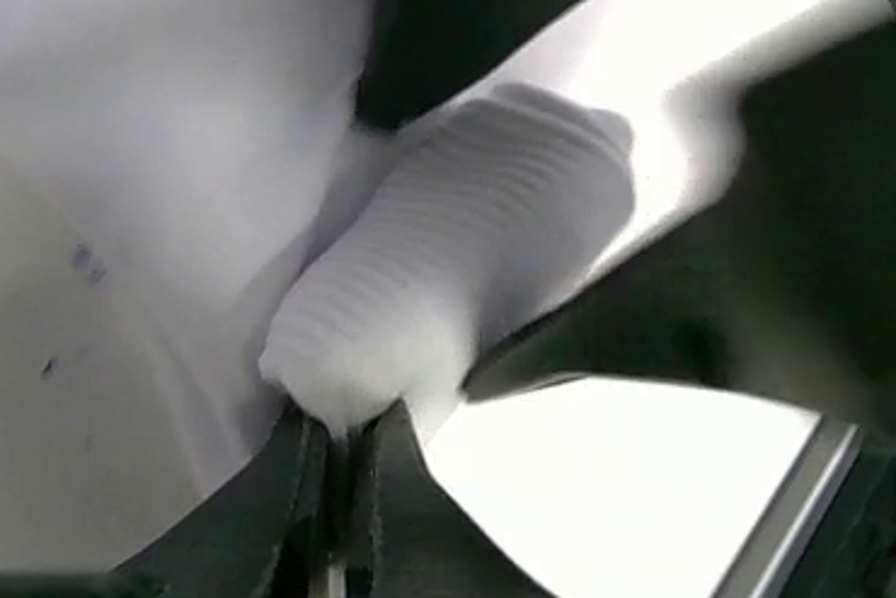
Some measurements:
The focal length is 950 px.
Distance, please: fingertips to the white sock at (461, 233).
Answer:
3.3 centimeters
